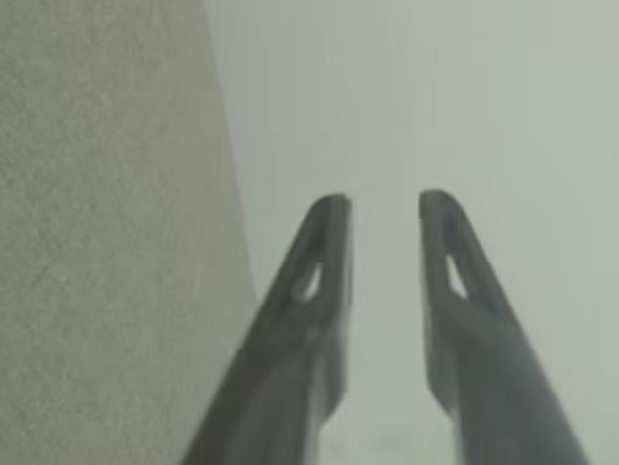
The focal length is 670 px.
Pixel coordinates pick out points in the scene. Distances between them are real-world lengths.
Kindly provide the distance between the spot at pixel (167, 83) and the spot at pixel (38, 235). Tell me briefly.
=> I get 13.0 centimetres.
Which would the camera see as farther away: the spot at pixel (160, 150) or the spot at pixel (38, 235)? Tell me briefly.
=> The spot at pixel (160, 150) is the farther one.
The spot at pixel (410, 320) or the spot at pixel (73, 46): which one is nearer the camera? Tell me briefly.
=> The spot at pixel (73, 46), by the look of it.
How long would a straight line from the spot at pixel (95, 176) to the spot at pixel (45, 377) be? Tell me briefly.
=> Roughly 7.5 centimetres in a straight line.
Is it more than 20 centimetres from the camera to the spot at pixel (167, 83)? Yes or no?
=> Yes.
